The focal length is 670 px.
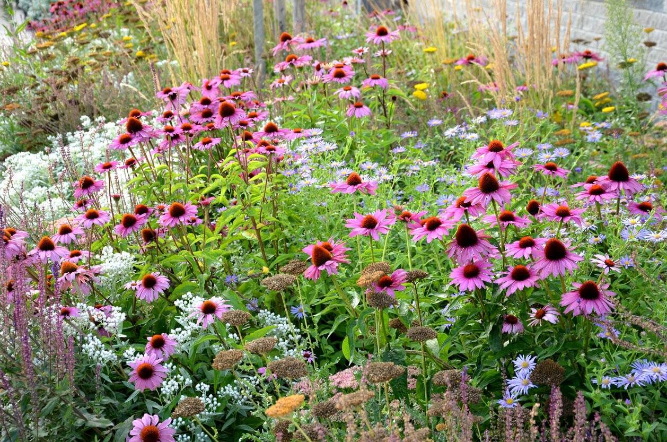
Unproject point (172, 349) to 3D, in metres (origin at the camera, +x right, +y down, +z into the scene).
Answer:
(-0.54, 0.43, 2.25)

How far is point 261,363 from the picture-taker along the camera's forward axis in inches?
99.7

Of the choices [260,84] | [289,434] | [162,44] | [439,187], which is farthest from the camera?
[162,44]

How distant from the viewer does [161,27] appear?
16.0ft

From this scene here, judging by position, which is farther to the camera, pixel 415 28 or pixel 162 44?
pixel 162 44

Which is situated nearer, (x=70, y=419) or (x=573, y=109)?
(x=70, y=419)

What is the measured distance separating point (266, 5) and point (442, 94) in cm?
369

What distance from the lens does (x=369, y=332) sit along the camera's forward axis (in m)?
2.28

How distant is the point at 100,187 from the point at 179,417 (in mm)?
1267

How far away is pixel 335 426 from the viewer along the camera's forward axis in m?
2.09

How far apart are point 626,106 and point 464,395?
3859 mm

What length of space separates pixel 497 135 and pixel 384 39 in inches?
41.2

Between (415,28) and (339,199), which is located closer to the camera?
(339,199)

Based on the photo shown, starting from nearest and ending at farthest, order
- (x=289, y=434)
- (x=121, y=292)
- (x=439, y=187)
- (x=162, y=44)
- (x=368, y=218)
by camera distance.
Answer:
(x=289, y=434) < (x=368, y=218) < (x=121, y=292) < (x=439, y=187) < (x=162, y=44)

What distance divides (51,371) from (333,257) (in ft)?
3.09

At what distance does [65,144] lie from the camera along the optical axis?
17.2 ft

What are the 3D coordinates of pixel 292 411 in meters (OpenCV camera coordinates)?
(-0.09, 0.43, 1.52)

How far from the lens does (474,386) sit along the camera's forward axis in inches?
84.0

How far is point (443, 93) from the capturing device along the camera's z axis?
15.7ft

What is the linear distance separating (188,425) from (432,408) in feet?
2.84

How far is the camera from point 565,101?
505 cm

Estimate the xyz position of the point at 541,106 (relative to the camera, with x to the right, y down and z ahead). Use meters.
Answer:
(1.46, -0.80, 4.71)

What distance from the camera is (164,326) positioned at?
2.78 metres
